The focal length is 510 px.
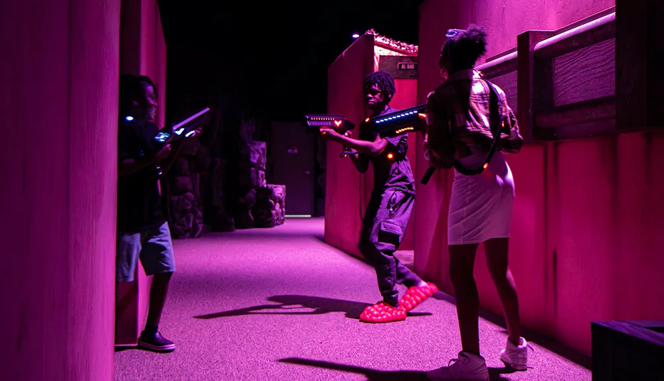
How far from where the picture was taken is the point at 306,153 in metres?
14.8

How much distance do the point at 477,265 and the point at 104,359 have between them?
8.68 ft

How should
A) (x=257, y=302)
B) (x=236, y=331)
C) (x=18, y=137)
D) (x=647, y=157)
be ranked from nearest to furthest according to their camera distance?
(x=18, y=137), (x=647, y=157), (x=236, y=331), (x=257, y=302)

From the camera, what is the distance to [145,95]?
2.54 m

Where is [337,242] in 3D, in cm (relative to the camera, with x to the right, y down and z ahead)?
(8, 72, 705)

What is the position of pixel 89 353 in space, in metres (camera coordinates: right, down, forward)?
(-0.58, 0.39, 1.22)

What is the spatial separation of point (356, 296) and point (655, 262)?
2187mm

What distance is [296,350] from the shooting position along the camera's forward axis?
8.37 ft

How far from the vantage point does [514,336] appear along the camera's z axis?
2.21m

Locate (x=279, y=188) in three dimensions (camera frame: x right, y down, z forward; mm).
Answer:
(-1206, -46, 11711)

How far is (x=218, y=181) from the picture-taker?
33.2 feet

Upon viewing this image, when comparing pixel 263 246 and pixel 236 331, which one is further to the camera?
pixel 263 246

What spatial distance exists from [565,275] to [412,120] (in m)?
1.22

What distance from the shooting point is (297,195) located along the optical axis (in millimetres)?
14742

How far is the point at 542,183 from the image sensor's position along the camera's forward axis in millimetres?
2861

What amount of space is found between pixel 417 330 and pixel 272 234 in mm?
6510

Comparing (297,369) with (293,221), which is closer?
(297,369)

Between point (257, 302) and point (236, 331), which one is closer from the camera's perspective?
point (236, 331)

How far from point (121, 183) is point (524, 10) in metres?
2.49

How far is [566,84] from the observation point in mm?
2574

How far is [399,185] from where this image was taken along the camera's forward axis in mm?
3281

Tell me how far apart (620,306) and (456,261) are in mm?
830

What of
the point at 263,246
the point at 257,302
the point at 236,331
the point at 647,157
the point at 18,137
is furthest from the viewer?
the point at 263,246
